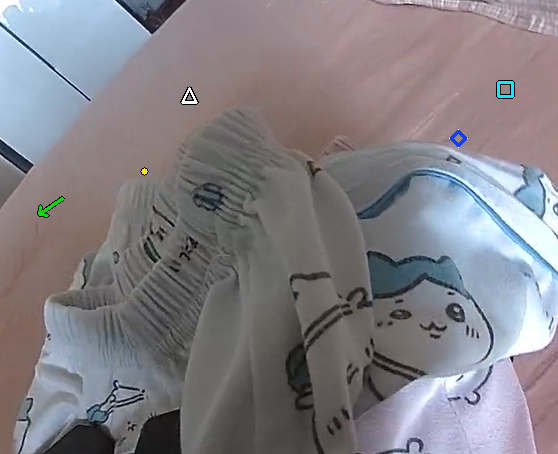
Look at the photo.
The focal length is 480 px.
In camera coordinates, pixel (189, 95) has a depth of 680 millimeters.
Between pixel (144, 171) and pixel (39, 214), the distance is 368 millimeters.
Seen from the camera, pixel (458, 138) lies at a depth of 310 millimeters.
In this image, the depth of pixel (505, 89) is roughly 303 millimeters.
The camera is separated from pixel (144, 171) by 621 millimeters.
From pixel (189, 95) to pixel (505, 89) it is 485 millimeters.
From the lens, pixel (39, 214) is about 851 millimeters away.
